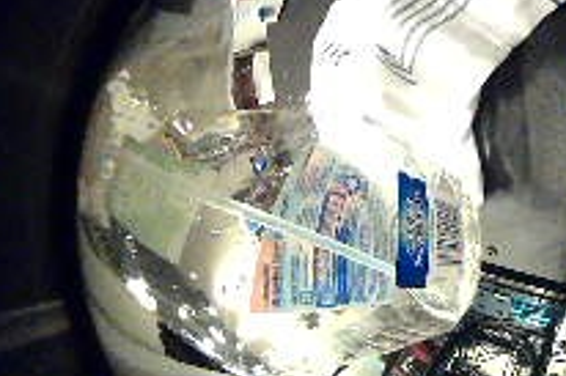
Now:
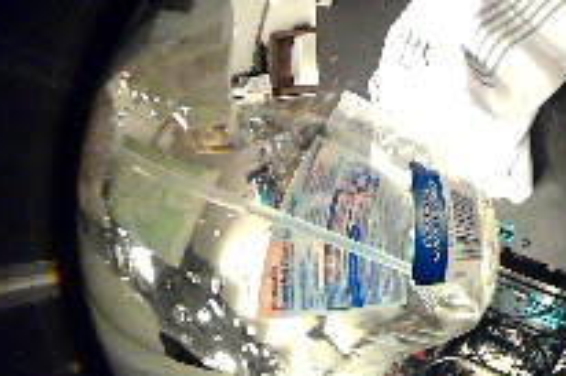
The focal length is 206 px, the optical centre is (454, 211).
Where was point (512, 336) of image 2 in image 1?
[503, 336]
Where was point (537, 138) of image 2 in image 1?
[483, 135]
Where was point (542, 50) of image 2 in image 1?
[473, 31]
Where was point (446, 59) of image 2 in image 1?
[361, 61]
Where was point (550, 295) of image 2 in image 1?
[533, 295]
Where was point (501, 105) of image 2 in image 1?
[426, 103]
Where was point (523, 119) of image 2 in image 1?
[457, 114]
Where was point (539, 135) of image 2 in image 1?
[486, 131]
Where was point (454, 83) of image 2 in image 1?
[373, 88]
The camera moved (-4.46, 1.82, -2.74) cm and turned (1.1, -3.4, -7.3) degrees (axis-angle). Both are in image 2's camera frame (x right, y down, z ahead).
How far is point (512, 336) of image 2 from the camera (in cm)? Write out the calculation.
Match in image 1: (503, 336)
Lens distortion: too large to triangulate
Estimated depth ≈ 52.2 cm
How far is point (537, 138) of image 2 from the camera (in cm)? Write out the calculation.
Match in image 1: (483, 135)
Lens distortion: too large to triangulate
Estimated depth ≈ 22.3 cm
